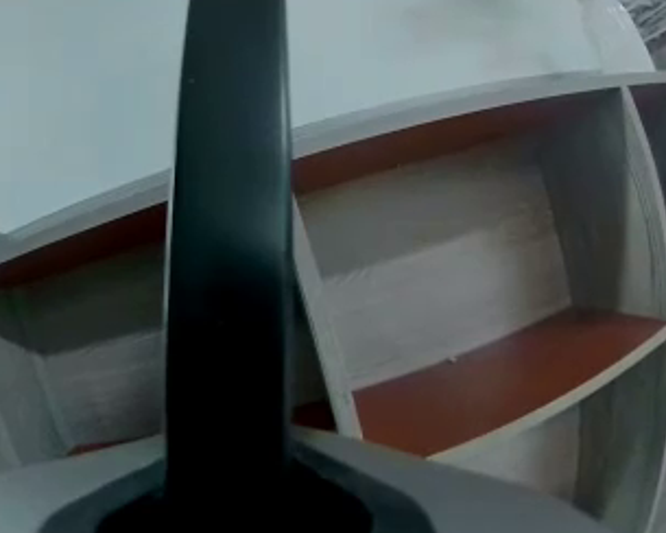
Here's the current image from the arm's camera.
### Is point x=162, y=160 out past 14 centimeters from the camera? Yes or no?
yes

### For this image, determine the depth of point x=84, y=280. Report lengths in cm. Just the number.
28.0

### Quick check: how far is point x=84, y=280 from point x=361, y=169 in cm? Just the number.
30.0

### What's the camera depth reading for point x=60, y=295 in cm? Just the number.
27.5

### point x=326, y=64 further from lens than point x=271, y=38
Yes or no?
yes

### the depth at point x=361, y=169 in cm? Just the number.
28.0

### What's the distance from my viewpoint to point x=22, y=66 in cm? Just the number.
25.3

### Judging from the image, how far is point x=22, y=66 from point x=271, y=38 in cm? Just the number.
44.1

